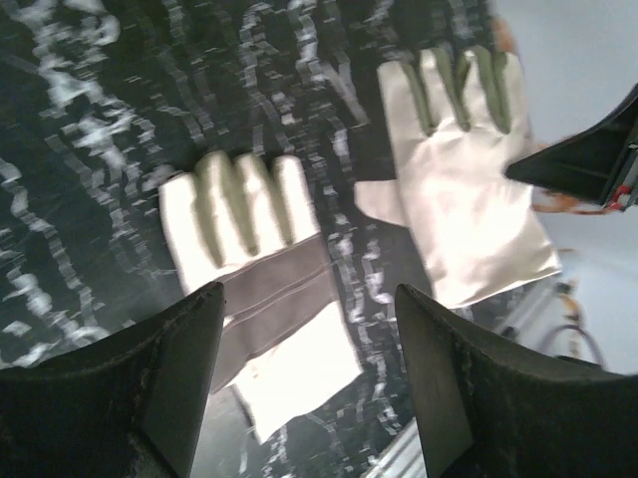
Prompt: How far in the gripper's pointing direction does the glove at (483, 244) lie beyond the fingertips?
1. 160 millimeters 2. 90 millimeters
Response: 1.

Prompt: In this picture, the glove at (483, 244) is left of the gripper or right?
1. left 2. right
Response: 2.

